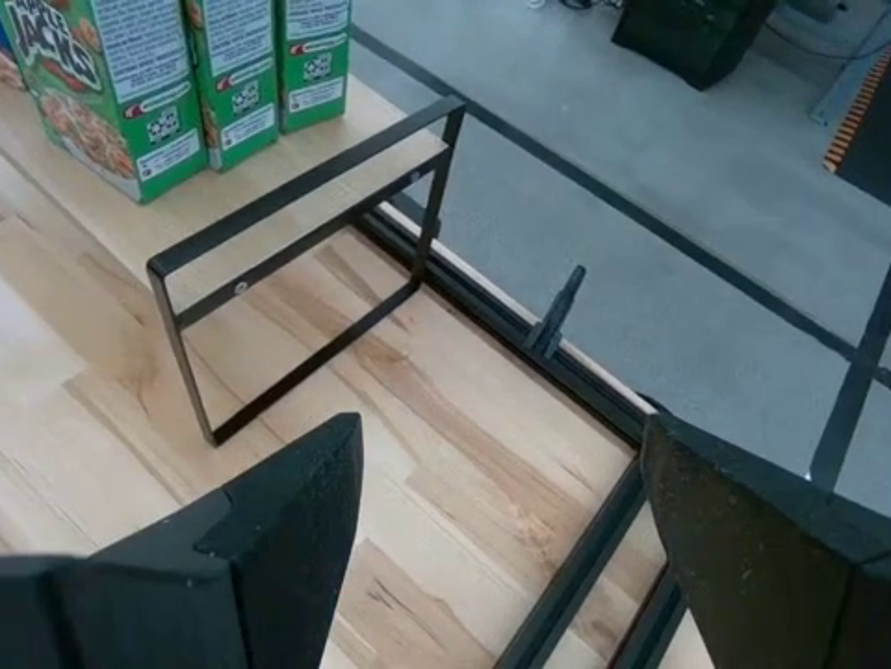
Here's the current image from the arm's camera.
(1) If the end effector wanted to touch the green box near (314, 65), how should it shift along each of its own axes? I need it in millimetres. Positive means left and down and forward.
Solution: 86, -80, 260
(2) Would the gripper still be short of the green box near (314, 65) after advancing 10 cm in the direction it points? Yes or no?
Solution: yes
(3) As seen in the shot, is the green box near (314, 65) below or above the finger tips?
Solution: above
